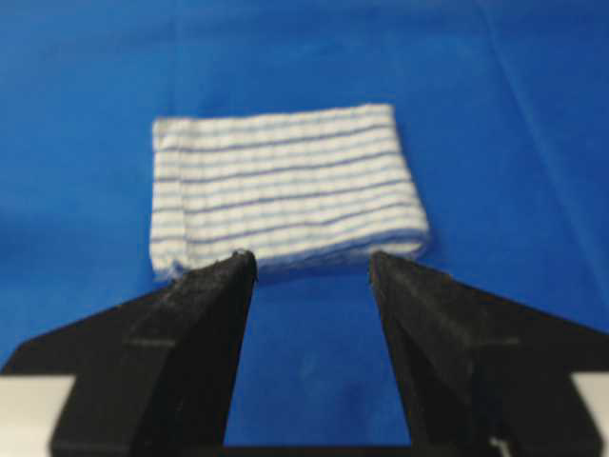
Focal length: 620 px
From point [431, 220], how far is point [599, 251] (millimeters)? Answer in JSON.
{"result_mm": 110}
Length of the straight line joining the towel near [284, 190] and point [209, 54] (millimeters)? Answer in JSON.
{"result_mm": 174}
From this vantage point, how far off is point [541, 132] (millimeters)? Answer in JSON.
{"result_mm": 475}
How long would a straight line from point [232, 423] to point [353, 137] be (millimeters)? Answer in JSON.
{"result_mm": 223}
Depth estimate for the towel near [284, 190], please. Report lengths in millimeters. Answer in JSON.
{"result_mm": 429}
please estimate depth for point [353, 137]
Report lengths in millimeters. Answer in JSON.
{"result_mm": 456}
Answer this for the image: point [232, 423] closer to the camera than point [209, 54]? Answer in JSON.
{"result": true}
